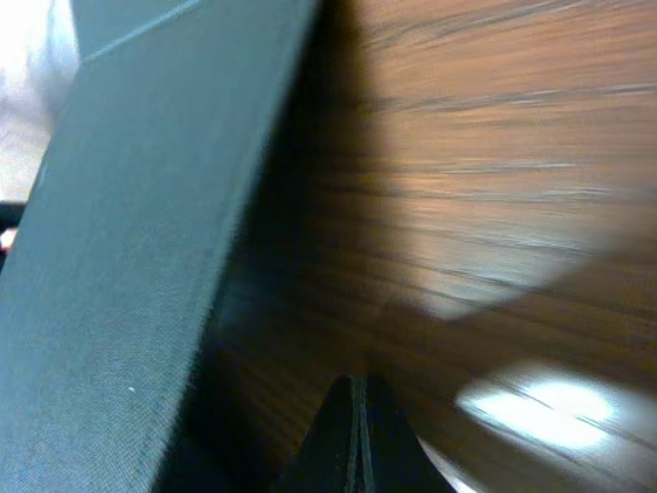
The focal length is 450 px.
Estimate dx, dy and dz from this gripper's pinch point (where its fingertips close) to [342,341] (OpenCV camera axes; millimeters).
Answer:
(-2, -12, 12)

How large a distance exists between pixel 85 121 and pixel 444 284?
157mm

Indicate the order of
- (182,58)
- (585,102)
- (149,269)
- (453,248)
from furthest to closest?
(182,58)
(149,269)
(453,248)
(585,102)

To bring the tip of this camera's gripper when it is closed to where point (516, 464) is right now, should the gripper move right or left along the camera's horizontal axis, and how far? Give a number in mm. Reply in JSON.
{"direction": "right", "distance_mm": 27}

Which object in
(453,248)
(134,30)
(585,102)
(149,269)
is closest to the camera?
(585,102)

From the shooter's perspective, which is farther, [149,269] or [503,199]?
[149,269]

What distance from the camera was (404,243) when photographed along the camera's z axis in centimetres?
8.5

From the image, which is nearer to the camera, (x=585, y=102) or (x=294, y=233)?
(x=585, y=102)

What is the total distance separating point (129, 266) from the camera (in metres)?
0.106

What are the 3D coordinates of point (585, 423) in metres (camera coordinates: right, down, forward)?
(0.038, 0.026, 0.064)

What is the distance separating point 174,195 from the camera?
0.326 feet

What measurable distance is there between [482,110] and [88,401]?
10.0 cm

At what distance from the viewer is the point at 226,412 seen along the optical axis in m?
0.172

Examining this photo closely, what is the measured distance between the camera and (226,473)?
177 millimetres

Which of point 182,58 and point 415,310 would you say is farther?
point 182,58

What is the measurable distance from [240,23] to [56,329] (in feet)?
0.319

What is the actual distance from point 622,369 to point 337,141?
0.215 ft

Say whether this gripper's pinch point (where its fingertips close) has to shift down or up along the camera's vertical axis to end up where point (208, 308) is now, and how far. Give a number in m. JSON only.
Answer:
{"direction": "up", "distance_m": 0.024}

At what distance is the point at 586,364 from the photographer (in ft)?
0.204

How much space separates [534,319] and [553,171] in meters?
0.023

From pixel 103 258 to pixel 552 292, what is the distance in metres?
0.108

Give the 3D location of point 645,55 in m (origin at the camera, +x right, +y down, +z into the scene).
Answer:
(0.038, -0.023, 0.050)

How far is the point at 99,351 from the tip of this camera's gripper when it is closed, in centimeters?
5.9

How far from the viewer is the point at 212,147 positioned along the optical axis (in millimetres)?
94

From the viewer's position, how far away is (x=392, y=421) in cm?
7.3

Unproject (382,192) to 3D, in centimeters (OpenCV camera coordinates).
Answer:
(1.1, -1.1, 8.7)

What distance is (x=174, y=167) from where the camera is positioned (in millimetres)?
104
